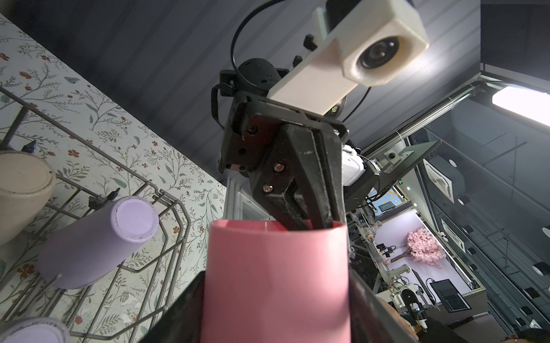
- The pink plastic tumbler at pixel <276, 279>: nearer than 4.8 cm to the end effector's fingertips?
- yes
